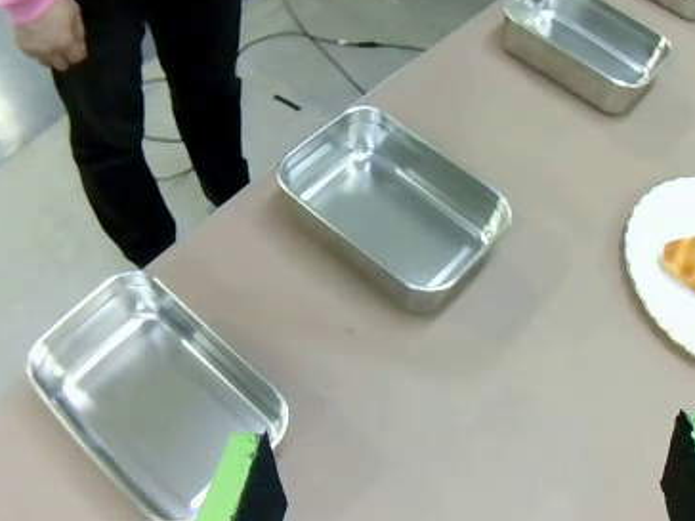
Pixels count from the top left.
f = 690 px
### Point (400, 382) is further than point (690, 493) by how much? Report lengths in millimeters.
436 millimetres

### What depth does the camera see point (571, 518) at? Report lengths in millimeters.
491 millimetres

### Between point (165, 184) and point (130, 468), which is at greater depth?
point (165, 184)

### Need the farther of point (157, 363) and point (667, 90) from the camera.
point (667, 90)

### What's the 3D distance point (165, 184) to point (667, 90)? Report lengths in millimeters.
1310 millimetres

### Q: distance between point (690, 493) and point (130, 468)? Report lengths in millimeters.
464 millimetres

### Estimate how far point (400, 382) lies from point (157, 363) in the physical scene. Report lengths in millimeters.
198 millimetres

